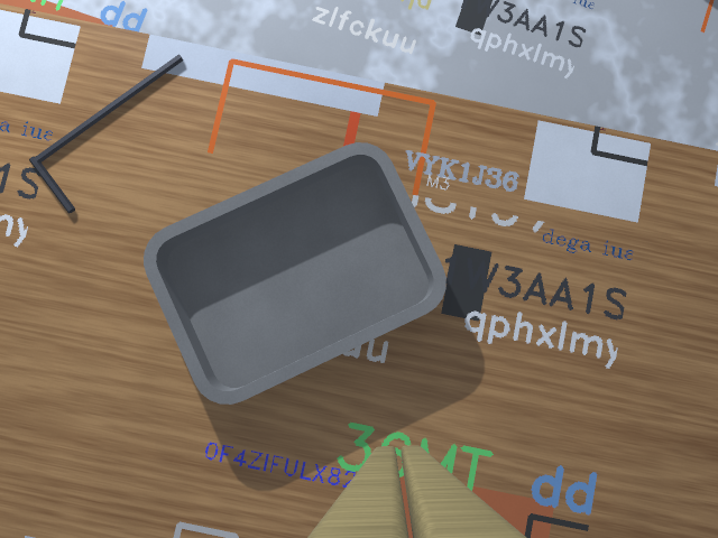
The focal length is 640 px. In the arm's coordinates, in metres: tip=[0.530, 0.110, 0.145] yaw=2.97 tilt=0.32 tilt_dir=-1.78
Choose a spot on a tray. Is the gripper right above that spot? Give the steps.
Tray: at (294, 272)
Going straight down, the gripper lands at: (374, 397)
Gap right in the picture: about -0.035 m
Gap up in the picture: about 0.057 m
Picture right, in the arm's axes = (cos(yaw), sin(yaw)) = (cos(2.97), sin(2.97)) = (-0.985, 0.171)
Picture up, in the arm's axes = (-sin(yaw), cos(yaw)) = (-0.171, -0.985)
Move = gap right * picture right + gap up * picture up = -0.035 * (-0.985, 0.171) + 0.057 * (-0.171, -0.985) = (0.025, -0.062) m
Target = tip + move = (0.530, 0.110) + (0.025, -0.062) = (0.555, 0.048) m
Length of the move = sqrt(0.025^2 + (-0.062)^2) = 0.067 m
Lined up (within 0.02 m)? 0.067 >= 0.02, so no
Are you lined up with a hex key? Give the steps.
Hex key: at (88, 124)
Going straight down, the gripper lands at: (374, 397)
Gap right in the picture: about -0.130 m
Gap up in the picture: about 0.127 m
Picture right, in the arm's axes = (cos(yaw), sin(yaw)) = (cos(2.97), sin(2.97)) = (-0.985, 0.171)
Picture up, in the arm's axes = (-sin(yaw), cos(yaw)) = (-0.171, -0.985)
Move = gap right * picture right + gap up * picture up = -0.130 * (-0.985, 0.171) + 0.127 * (-0.171, -0.985) = (0.106, -0.147) m
Target = tip + move = (0.530, 0.110) + (0.106, -0.147) = (0.636, -0.037) m
Length of the move = sqrt(0.106^2 + (-0.147)^2) = 0.181 m
Lined up (within 0.02 m)? 0.181 >= 0.02, so no
